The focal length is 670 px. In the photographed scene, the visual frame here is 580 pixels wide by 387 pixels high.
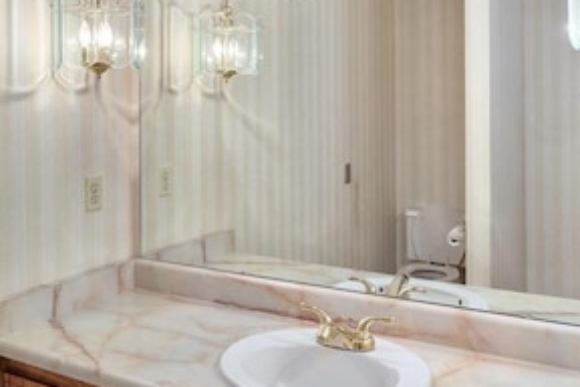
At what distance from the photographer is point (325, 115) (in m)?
1.95

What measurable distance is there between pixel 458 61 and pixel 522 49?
0.16m

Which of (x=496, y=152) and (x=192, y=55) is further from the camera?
(x=192, y=55)

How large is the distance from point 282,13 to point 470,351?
1.08 m

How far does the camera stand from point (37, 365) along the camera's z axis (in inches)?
68.7

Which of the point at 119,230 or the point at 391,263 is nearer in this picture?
the point at 391,263

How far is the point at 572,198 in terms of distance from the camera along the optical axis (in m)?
1.59

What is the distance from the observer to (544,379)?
1.54m

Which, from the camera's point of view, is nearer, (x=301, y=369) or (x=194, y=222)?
(x=301, y=369)

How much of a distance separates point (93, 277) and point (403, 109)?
1085 millimetres

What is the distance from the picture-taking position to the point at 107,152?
2152 millimetres

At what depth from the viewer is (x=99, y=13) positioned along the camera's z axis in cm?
186

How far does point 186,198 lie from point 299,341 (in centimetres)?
70

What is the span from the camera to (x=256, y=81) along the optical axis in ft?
6.78

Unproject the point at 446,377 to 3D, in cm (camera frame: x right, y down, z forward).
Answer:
(35, 41, 154)

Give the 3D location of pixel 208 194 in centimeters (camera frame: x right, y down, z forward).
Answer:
(-27, 0, 220)

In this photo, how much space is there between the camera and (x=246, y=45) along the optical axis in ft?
6.74

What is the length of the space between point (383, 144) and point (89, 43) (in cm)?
87

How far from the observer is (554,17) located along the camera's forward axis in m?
1.56

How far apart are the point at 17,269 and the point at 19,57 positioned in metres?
0.60

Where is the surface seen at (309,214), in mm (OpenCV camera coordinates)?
(55, 59, 2010)
